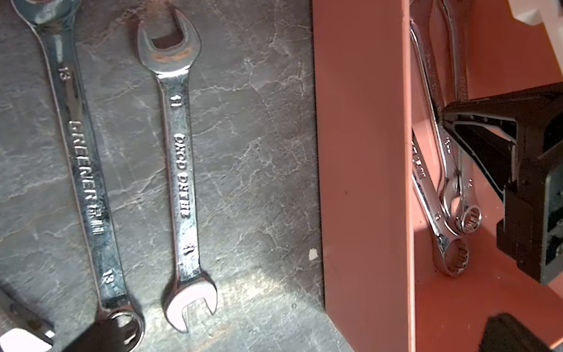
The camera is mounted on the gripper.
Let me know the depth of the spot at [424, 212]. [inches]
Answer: around 10.8 inches
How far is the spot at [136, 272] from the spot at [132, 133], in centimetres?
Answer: around 6.5 centimetres
